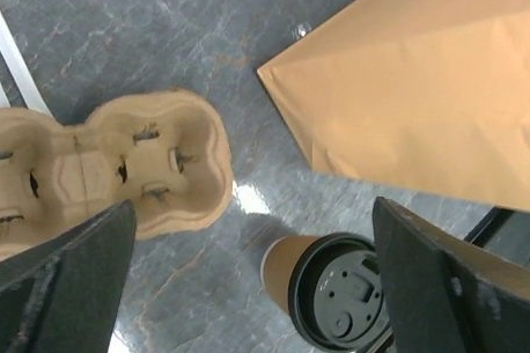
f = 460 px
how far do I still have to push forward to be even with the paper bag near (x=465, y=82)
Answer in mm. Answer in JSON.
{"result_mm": 105}
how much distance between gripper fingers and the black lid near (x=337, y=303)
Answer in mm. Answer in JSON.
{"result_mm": 201}
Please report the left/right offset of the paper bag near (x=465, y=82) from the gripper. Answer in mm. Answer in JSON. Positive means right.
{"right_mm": 115}
